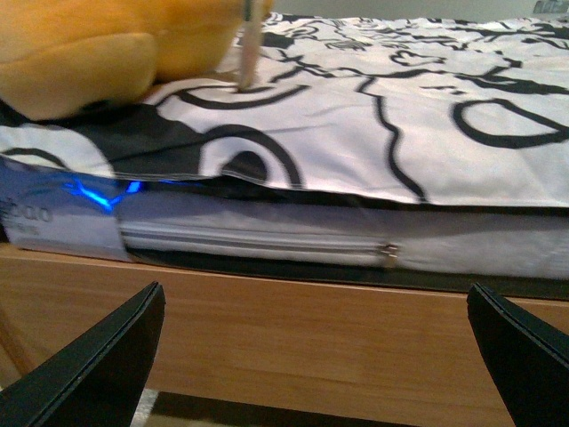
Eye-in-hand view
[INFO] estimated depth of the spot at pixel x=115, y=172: 0.227 metres
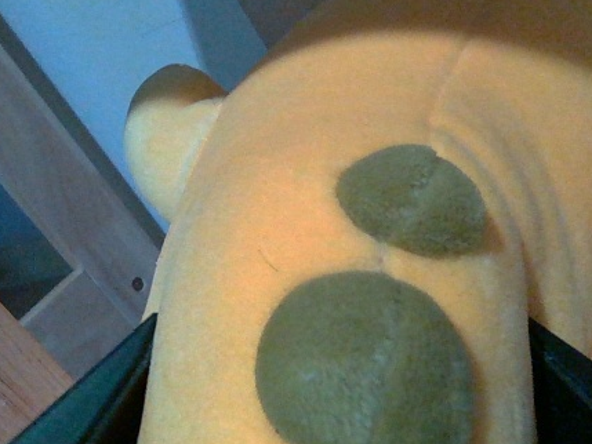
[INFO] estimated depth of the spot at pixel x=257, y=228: 0.073 metres
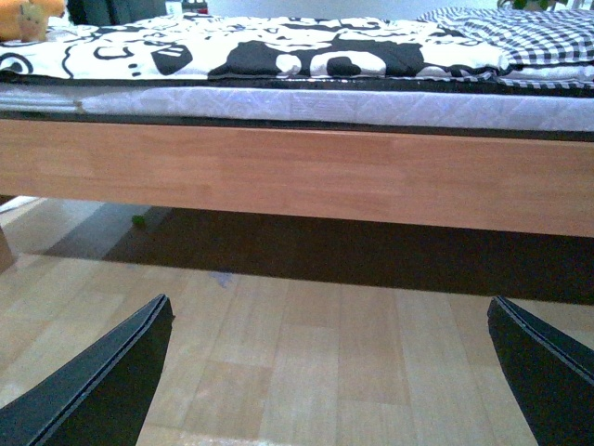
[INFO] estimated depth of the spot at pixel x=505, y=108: 0.597 metres
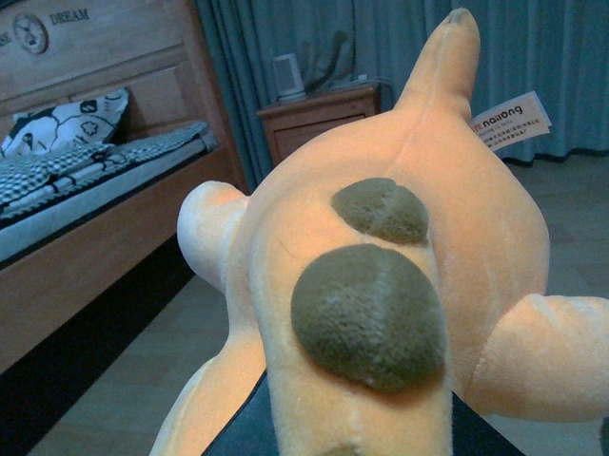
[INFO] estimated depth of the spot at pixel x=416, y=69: 0.170 metres
